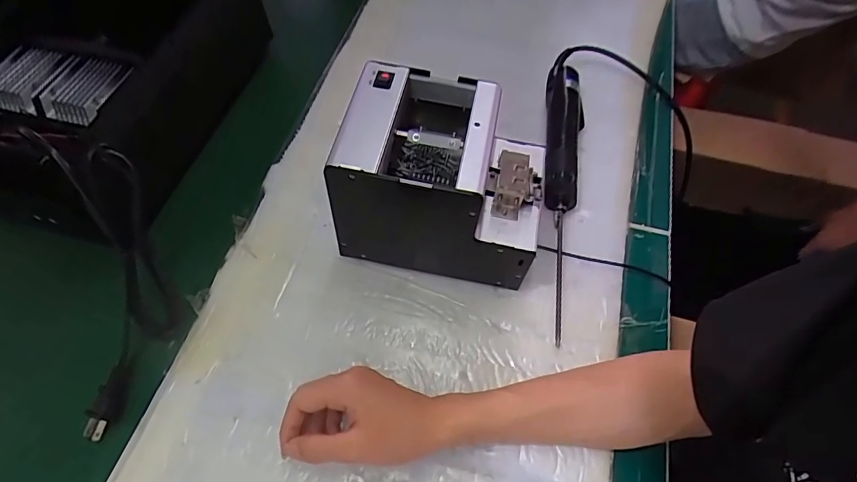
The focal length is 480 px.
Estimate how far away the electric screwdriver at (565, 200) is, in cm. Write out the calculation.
Opposite edges: (567, 65), (559, 345)
Real size parallel to the image plane: about 30.1 cm
Size in pixels = sqrt((567 - 559)^2 + (345 - 65)^2) = 280 px
Distance from the camera = focal length * real size / size in pixels = 480 * 30.1 / 280 = 51.6 cm
